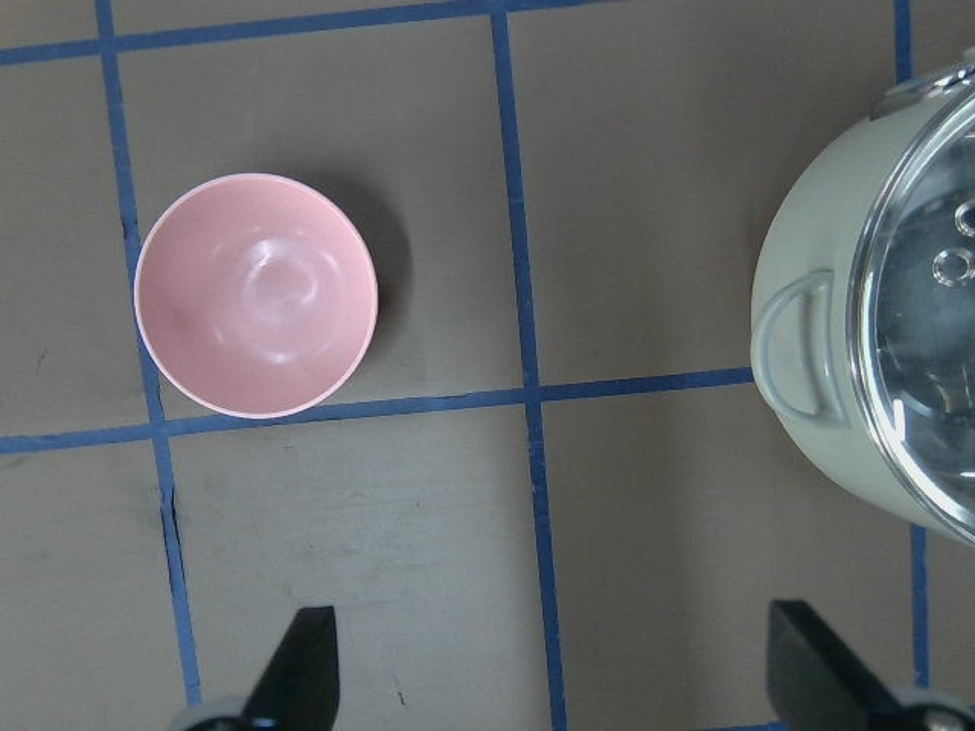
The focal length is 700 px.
does the tool need to go right to center on the pot at pixel (864, 274)
1. Yes
2. No
1. Yes

how much further forward from the fingertips to the pot at pixel (864, 274)
1. 0.467 metres
2. 0.152 metres
3. 0.266 metres
2. 0.152 metres

